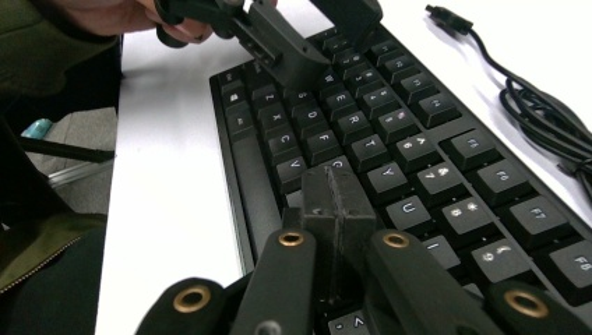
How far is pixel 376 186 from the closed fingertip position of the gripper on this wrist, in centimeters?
3.5

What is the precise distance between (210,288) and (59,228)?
336 millimetres

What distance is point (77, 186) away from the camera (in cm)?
118.6

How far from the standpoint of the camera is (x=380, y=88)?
0.172m

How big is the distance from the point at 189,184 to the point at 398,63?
0.145m

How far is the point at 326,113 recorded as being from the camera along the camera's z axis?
174 mm

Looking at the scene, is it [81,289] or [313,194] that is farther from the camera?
[81,289]

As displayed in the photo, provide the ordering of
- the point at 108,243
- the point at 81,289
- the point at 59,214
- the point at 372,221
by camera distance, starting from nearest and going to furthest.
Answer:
the point at 372,221, the point at 108,243, the point at 81,289, the point at 59,214

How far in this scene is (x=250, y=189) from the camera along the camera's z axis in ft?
0.504

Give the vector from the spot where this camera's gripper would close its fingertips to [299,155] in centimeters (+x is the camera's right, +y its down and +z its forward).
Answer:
(-0.7, -1.3, 4.5)

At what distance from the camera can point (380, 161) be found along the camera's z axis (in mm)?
144

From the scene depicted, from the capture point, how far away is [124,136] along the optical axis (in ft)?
0.750

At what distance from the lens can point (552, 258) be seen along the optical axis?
10.2 cm

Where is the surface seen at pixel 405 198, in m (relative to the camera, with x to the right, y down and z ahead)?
(0.047, 0.014, 0.130)

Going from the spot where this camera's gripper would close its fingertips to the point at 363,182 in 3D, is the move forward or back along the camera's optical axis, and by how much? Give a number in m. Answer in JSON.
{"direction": "forward", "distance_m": 0.029}

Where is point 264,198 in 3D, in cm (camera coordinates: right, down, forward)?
(-1.5, 1.5, 14.8)

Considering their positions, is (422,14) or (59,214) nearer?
(422,14)

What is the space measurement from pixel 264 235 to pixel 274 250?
0.073 metres

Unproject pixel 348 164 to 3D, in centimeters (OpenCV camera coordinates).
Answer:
(2.5, -0.2, 14.7)

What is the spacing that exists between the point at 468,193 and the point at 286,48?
0.097 metres

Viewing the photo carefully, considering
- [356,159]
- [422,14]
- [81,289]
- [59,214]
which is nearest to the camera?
[356,159]

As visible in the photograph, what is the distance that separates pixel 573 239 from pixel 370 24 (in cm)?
13.1

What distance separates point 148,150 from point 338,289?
183 mm

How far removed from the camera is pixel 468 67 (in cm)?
19.5

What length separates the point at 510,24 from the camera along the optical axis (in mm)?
211

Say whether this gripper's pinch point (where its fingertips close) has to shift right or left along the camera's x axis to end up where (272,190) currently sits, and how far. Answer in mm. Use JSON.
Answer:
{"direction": "left", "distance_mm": 20}

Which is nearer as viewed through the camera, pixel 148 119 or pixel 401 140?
pixel 401 140
